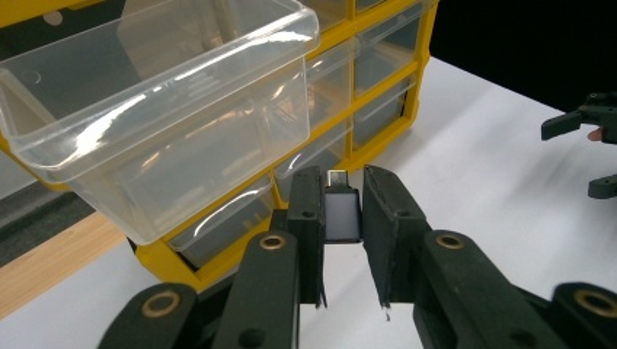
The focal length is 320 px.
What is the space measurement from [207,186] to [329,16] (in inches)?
7.50

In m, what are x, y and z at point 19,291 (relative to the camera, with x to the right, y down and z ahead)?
(-0.361, 0.148, 0.393)

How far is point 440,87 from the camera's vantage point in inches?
21.76

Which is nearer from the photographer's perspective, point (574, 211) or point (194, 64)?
point (194, 64)

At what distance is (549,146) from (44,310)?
26.92 inches

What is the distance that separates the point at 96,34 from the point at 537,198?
47.6 cm

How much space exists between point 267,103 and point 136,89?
6.5cm

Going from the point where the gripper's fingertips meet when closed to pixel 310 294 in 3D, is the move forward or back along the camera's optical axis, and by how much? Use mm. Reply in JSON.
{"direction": "back", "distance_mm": 33}

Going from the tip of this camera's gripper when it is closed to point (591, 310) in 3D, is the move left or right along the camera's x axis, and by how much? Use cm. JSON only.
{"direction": "right", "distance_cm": 4.0}

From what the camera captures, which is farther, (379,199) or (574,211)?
(574,211)

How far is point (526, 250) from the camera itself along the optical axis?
0.358 metres

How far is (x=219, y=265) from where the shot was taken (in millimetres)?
348

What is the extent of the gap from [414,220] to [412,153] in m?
0.411

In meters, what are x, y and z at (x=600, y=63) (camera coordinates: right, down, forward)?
(0.695, -0.263, 0.745)

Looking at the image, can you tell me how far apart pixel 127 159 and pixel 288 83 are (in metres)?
0.081

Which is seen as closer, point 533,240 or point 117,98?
point 117,98

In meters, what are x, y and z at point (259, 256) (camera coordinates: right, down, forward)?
(-0.010, 0.017, 0.066)

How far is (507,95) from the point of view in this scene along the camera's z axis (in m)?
0.527

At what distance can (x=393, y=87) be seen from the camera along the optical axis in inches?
15.58

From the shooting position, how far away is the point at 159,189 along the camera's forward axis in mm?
144

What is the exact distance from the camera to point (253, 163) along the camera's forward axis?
17.5 centimetres

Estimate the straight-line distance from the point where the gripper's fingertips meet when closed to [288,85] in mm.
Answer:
72

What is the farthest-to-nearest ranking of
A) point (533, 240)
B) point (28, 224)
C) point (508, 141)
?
point (28, 224), point (508, 141), point (533, 240)

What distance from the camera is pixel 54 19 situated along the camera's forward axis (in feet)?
0.479

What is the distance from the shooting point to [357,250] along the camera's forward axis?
1.222ft

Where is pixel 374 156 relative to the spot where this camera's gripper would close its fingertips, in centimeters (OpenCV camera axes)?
(8.6, -3.2, 34.3)

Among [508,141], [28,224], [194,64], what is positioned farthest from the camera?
[28,224]
